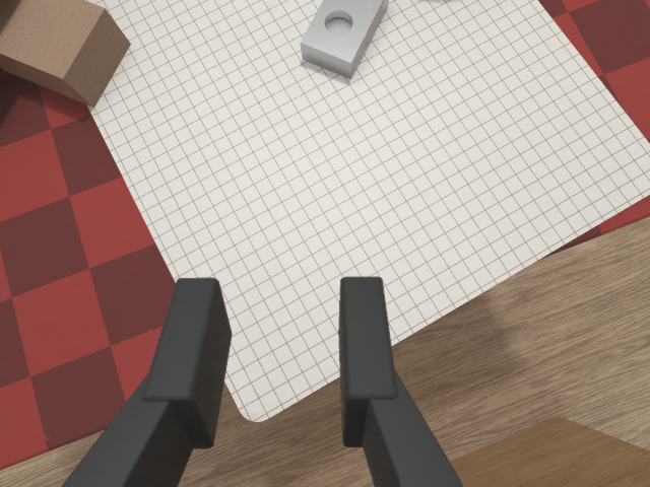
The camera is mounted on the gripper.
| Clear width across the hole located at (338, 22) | 2 cm |
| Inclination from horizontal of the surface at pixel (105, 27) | 90 deg |
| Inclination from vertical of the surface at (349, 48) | 90 deg |
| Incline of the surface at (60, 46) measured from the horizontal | 0 deg |
